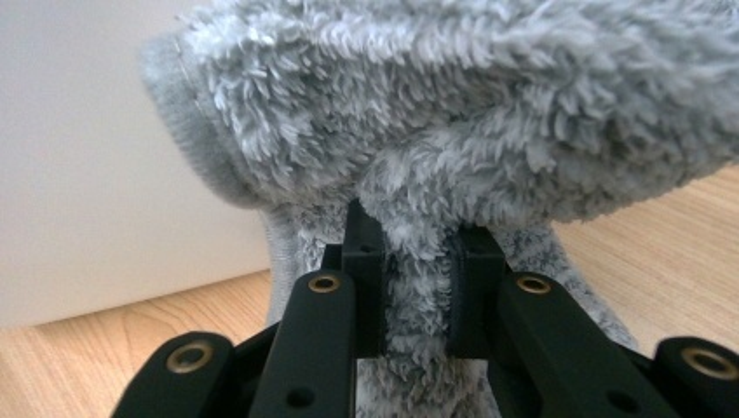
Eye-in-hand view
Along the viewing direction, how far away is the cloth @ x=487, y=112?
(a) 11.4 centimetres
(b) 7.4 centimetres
b
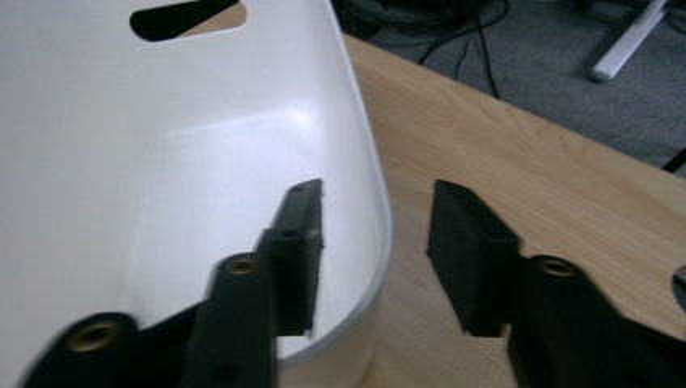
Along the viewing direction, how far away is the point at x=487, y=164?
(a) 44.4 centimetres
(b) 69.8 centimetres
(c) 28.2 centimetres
c
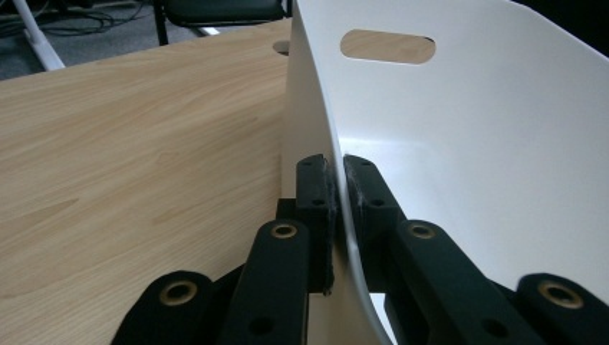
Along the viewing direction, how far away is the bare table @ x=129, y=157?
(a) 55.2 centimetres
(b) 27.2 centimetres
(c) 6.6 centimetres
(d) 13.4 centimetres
b
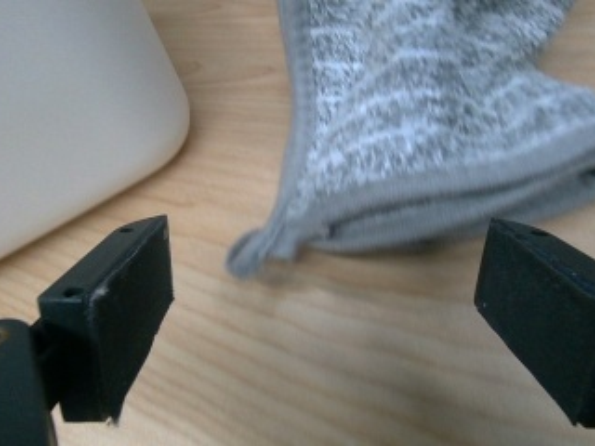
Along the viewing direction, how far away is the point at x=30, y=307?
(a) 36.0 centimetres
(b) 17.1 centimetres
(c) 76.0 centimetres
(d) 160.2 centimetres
b
